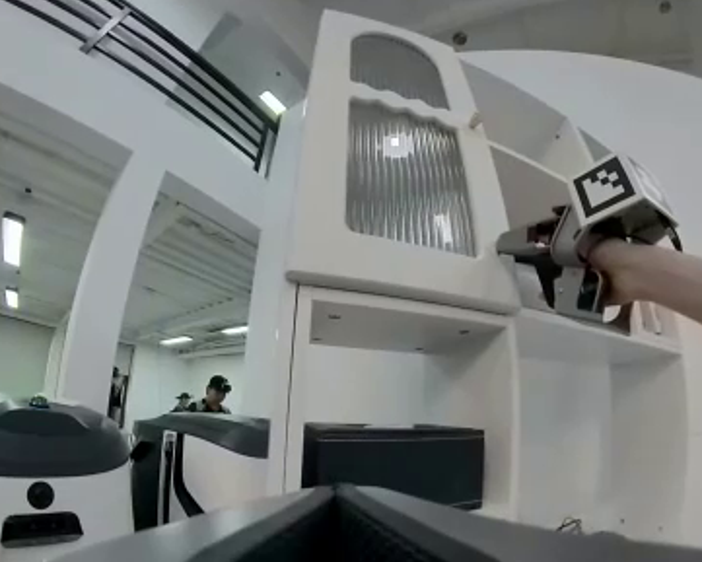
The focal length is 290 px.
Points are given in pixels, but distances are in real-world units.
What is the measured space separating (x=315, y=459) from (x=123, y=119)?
6.257 ft

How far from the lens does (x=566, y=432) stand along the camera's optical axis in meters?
0.715

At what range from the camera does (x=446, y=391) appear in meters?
0.440

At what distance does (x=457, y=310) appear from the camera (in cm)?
34.3

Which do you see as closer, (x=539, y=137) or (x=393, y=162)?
(x=393, y=162)

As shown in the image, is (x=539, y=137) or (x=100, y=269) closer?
(x=539, y=137)

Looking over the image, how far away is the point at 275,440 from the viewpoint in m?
0.235

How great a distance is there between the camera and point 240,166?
6.574ft

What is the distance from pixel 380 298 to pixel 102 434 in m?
0.635

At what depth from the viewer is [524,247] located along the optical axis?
318 mm

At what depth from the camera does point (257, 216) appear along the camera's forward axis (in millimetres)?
2056

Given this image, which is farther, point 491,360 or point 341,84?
point 341,84

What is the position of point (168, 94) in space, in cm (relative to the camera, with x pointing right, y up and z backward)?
(-125.8, 141.1, -180.9)

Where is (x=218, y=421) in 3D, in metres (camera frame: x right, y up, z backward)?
(-0.444, -0.454, -0.841)

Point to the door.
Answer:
(395, 172)

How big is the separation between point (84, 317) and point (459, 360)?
1.424 metres

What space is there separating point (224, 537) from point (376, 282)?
269mm

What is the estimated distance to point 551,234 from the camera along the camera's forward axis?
0.966 ft
